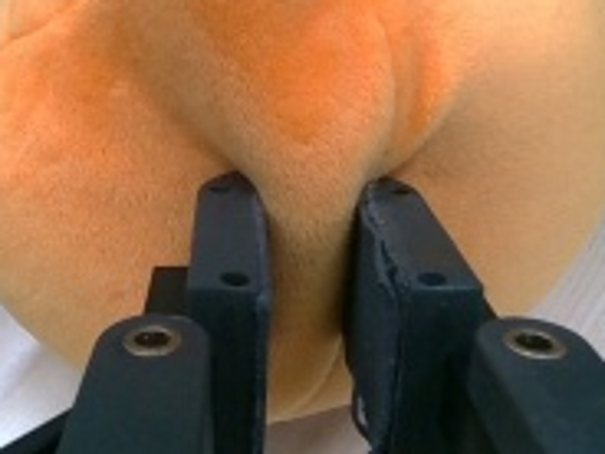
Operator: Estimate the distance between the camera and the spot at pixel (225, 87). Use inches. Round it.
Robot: 4 in.
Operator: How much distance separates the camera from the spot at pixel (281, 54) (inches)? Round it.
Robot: 4 in.
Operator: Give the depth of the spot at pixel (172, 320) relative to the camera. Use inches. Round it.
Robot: 3 in.
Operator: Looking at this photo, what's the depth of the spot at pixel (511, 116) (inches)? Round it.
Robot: 4 in.
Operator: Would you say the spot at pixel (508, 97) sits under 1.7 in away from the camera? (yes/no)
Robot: No.
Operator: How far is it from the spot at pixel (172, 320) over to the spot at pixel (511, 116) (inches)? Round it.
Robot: 2 in.
